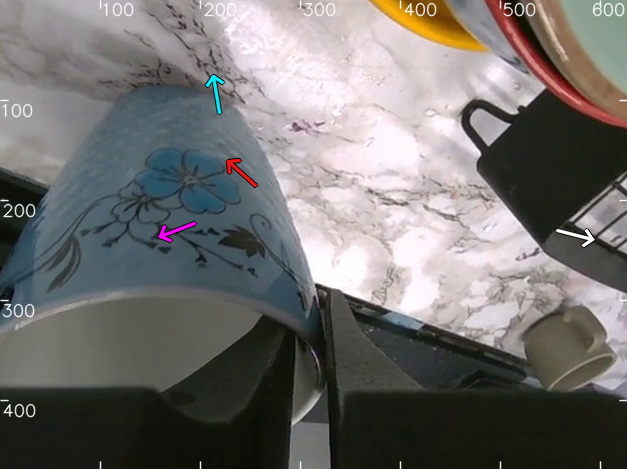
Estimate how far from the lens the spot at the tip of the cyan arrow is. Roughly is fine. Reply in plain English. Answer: Maybe 18 cm.
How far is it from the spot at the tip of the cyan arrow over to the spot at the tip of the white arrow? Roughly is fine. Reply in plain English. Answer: I'd say 26 cm.
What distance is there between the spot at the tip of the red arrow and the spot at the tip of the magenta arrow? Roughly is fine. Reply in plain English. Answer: Approximately 4 cm.
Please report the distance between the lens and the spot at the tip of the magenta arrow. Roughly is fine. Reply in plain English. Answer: The spot at the tip of the magenta arrow sits about 11 cm away.
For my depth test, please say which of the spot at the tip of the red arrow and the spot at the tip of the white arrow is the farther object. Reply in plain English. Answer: The spot at the tip of the white arrow is further.
